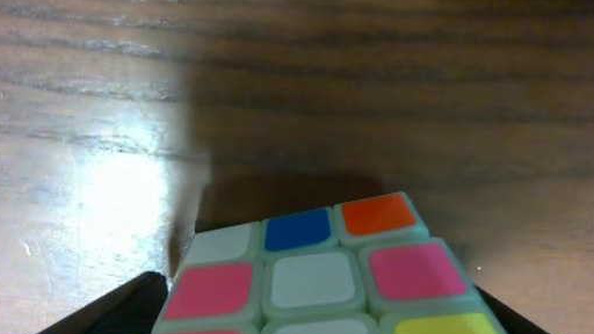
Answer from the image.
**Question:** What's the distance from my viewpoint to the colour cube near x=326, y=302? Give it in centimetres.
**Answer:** about 6.6cm

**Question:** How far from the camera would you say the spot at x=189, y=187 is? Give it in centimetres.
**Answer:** about 9.5cm

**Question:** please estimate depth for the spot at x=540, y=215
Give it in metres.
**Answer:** about 0.098m

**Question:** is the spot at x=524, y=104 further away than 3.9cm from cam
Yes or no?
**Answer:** yes

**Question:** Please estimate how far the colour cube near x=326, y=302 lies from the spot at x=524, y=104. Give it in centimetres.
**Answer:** about 6.6cm

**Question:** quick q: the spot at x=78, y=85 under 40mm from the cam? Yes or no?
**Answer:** no

